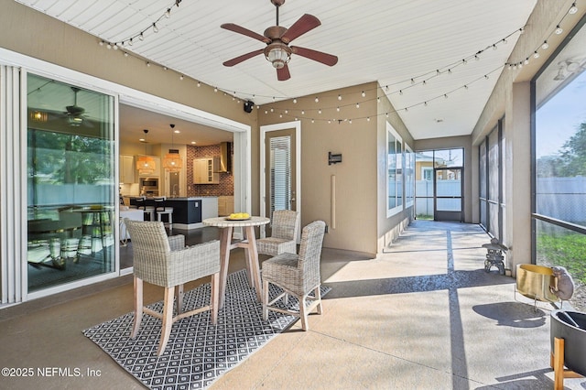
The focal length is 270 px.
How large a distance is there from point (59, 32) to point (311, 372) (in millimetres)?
4095

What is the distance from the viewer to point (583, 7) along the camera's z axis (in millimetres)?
2184

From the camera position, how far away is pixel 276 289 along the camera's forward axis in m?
3.29

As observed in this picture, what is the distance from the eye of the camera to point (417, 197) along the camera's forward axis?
10383mm

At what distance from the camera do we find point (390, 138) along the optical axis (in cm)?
587

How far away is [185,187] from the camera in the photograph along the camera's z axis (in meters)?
10.5

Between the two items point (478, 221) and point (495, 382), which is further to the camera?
point (478, 221)

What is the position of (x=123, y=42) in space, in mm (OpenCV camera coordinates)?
(-2058, -1847, 3309)

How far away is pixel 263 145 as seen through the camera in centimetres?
584

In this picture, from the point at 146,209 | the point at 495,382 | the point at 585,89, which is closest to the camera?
the point at 495,382

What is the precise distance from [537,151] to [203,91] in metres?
4.89

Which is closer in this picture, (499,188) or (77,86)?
(77,86)

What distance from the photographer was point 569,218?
2545 mm

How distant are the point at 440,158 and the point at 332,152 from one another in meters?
6.71

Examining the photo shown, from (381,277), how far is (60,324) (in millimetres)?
3487

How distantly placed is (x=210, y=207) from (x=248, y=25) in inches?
261

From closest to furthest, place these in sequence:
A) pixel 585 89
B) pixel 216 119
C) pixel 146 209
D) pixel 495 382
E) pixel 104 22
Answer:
pixel 495 382 < pixel 585 89 < pixel 104 22 < pixel 216 119 < pixel 146 209

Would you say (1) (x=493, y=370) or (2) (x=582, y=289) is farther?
(2) (x=582, y=289)

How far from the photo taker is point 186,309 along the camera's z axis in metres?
2.72

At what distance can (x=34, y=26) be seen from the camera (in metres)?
2.76

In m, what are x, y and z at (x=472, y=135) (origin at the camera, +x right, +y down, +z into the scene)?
(5.85, -1.95, 8.88)

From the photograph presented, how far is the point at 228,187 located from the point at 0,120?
762 cm

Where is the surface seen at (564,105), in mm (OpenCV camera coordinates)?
(2639, -868, 2654)
